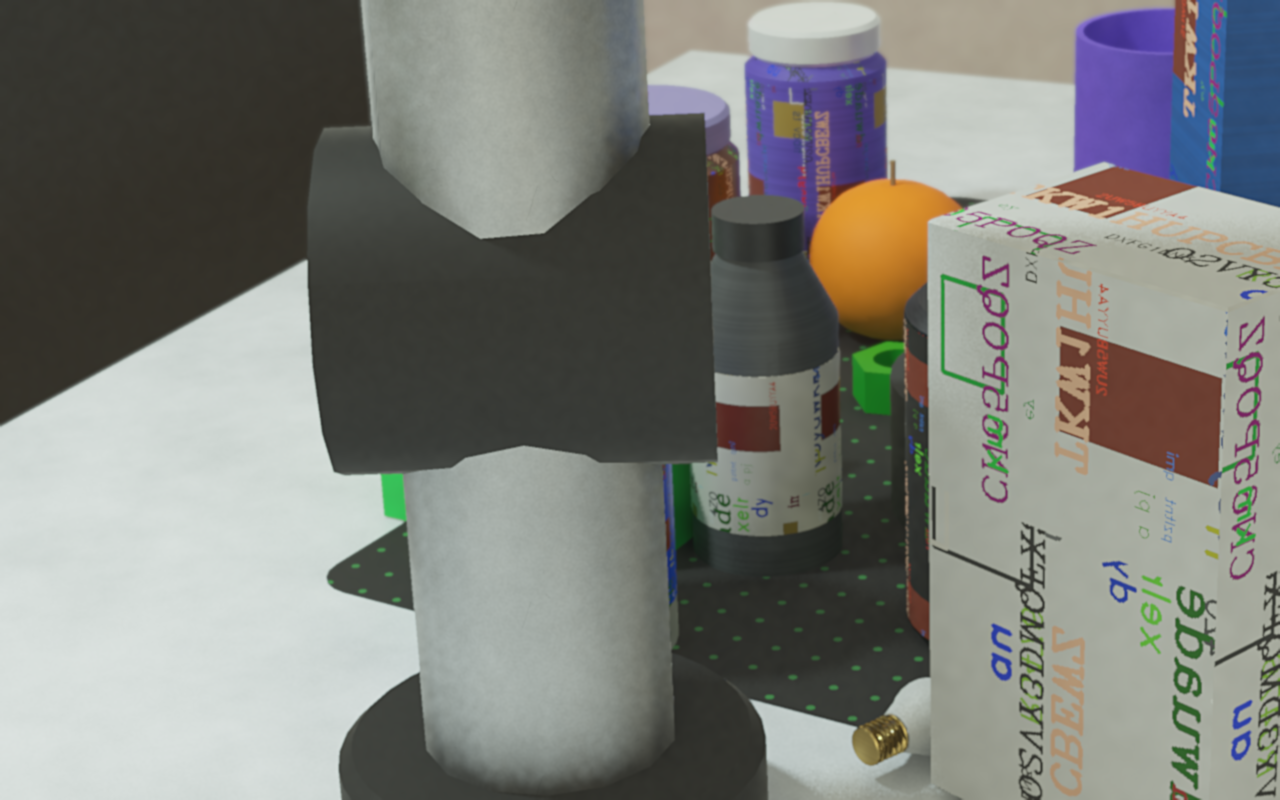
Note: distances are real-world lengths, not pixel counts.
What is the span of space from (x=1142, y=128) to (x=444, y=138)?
0.498 m

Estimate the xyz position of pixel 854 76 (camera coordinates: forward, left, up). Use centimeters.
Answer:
(111.8, -9.0, 13.5)

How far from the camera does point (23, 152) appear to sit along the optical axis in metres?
1.231

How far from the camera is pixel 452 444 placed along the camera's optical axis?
65.5 cm

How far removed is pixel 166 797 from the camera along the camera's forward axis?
77.1 centimetres

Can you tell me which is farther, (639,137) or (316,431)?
(316,431)

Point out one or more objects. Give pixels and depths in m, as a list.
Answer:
- bottle (770, 399): 0.861 m

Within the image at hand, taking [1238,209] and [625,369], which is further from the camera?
[1238,209]

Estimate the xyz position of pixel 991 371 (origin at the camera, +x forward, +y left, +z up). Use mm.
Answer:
(690, -91, 7)

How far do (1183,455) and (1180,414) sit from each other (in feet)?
0.034

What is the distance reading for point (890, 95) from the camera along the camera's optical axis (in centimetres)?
141.7

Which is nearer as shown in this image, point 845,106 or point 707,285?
point 707,285

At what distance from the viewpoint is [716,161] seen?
1.042 meters

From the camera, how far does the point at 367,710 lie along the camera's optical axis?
0.740 meters

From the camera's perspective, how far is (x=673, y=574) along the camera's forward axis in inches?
32.89

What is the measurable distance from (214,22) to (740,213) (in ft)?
1.833

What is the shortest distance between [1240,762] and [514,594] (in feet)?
0.617

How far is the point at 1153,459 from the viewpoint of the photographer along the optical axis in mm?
654
